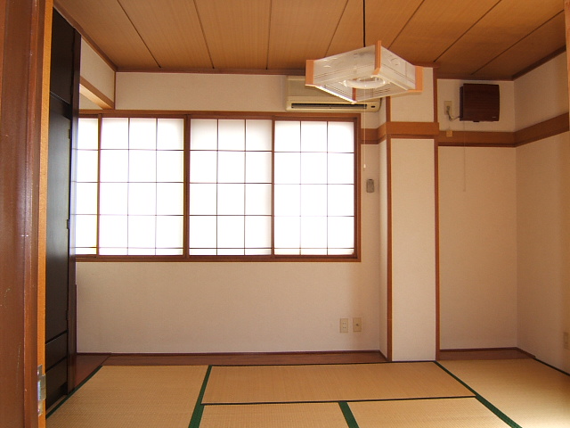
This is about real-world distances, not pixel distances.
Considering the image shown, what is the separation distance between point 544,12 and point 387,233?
2124mm

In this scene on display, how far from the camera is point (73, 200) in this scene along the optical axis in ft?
10.8

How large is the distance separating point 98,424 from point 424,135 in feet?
11.7

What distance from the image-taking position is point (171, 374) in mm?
3750

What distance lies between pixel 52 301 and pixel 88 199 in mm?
1693

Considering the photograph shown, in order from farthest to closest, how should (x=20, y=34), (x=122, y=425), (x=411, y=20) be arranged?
1. (x=411, y=20)
2. (x=122, y=425)
3. (x=20, y=34)

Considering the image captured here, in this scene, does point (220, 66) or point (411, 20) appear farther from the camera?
point (220, 66)

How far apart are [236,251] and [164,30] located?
215cm

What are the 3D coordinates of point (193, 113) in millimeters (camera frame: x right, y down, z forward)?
(-926, -1016, 4430)

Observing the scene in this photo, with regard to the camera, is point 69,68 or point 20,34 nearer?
point 20,34

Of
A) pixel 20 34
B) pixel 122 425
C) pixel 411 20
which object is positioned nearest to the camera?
pixel 20 34

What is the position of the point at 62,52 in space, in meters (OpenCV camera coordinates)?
(-1.55, -1.13, 3.05)

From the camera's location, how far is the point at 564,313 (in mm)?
3877

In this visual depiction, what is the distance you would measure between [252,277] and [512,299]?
2.72 m

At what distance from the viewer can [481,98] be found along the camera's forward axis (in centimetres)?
446

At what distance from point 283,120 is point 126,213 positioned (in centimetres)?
187

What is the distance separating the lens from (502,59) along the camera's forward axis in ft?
13.5

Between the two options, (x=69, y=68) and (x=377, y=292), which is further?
(x=377, y=292)

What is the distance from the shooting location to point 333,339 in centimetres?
443

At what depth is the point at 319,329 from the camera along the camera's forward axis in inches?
174

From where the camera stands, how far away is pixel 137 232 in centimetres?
444

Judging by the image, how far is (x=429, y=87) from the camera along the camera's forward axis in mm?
4203

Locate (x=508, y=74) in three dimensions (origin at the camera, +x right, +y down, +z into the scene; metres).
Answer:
(2.33, -1.45, 4.54)
